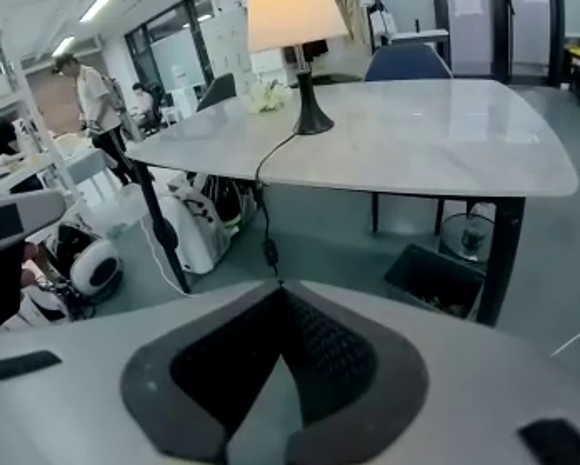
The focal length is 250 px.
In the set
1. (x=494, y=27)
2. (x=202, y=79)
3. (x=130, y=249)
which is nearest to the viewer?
(x=130, y=249)

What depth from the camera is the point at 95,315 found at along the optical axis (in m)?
1.186

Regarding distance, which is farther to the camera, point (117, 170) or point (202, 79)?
point (202, 79)

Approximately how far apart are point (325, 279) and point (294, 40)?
95.7cm

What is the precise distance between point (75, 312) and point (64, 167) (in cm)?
86.2

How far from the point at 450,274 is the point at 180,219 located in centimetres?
107.6

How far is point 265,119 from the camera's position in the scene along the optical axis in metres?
0.685

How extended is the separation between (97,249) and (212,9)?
412.9cm

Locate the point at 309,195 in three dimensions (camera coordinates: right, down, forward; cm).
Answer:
(12.4, -23.0, 160.9)

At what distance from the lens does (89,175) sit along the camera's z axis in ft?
6.548

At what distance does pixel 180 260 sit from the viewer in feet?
3.980

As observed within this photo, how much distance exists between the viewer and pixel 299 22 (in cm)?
33.8

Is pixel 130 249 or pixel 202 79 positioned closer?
pixel 130 249

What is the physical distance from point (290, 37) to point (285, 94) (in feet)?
1.304

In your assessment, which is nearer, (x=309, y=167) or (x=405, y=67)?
(x=309, y=167)

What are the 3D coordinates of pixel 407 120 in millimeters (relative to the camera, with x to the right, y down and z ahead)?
(257, -227, 478)

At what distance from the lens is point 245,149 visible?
21.23 inches

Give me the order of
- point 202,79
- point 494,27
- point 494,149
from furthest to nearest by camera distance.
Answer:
point 202,79 > point 494,27 > point 494,149

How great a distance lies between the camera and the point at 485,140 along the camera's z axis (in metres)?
0.355

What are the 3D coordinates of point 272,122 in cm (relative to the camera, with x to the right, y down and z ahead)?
(-4.8, -30.0, 64.6)

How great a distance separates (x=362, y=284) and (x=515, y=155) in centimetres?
83.0

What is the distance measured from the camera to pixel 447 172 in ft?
1.060

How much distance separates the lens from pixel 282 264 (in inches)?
49.07
